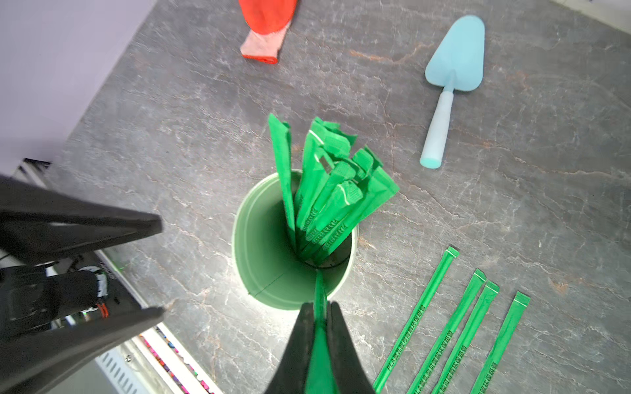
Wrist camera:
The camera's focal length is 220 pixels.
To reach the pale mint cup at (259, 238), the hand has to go left.
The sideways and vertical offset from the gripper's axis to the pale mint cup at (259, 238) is 5.7 cm to the left and 4.5 cm down.
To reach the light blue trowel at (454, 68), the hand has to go right.
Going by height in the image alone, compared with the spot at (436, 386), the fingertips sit higher.
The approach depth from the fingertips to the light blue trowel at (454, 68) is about 28.8 cm.
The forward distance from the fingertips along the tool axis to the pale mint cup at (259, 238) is 10.9 cm.
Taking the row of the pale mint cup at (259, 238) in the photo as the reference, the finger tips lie below it.
